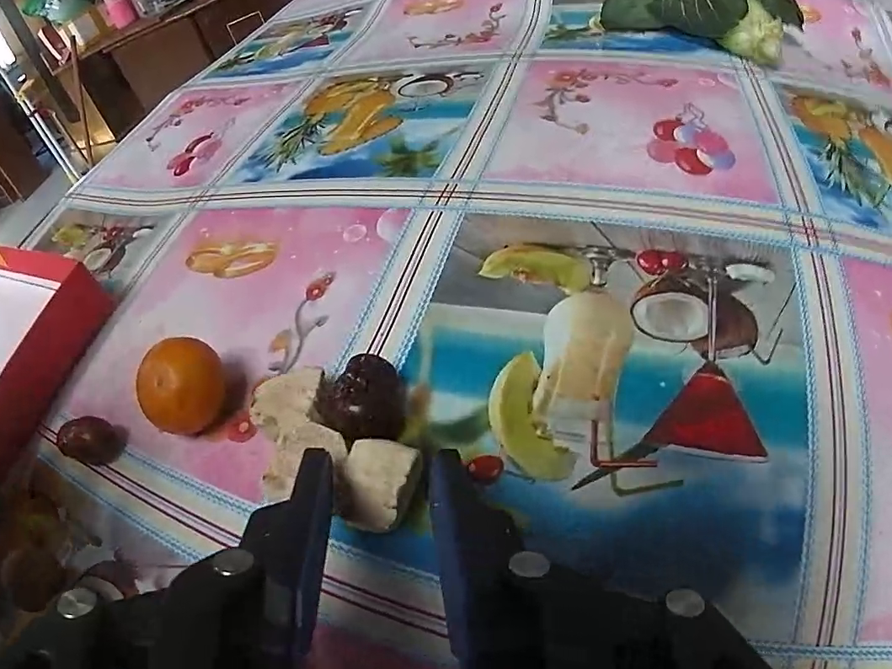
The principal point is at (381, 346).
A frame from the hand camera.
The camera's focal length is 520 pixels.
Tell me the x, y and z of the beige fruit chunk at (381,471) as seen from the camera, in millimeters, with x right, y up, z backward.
(1, -32, -122)
